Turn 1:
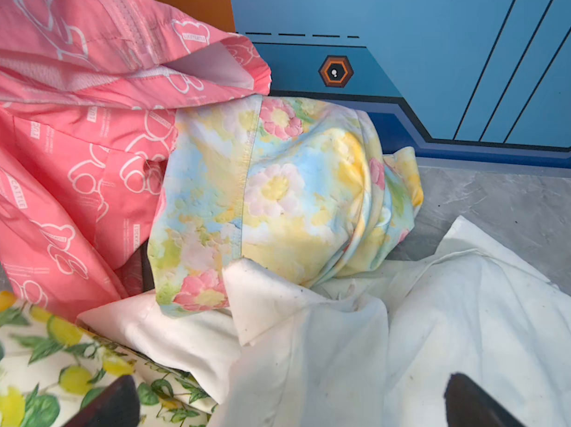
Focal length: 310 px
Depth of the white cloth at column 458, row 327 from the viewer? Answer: 21.8 cm.
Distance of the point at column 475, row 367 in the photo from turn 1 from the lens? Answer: 22.1 cm.
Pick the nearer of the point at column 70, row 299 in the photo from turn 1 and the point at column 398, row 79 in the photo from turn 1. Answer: The point at column 70, row 299 in the photo from turn 1.
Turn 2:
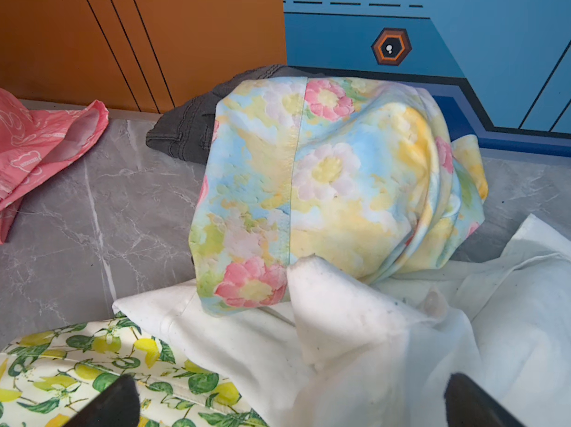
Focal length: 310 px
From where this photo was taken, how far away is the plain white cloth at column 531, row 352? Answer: 16.9 cm.
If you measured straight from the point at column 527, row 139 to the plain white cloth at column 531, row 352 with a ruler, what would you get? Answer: 36.3 cm.
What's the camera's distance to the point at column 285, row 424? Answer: 19.9 cm.
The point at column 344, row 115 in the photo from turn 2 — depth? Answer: 27.5 cm.
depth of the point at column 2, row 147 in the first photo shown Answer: 26.2 cm.
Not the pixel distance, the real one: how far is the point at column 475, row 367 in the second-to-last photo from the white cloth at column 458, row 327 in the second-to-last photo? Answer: 3.1 cm.
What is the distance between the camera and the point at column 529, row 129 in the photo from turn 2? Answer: 41.1 cm.
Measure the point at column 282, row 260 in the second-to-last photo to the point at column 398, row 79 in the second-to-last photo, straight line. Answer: 31.4 cm.
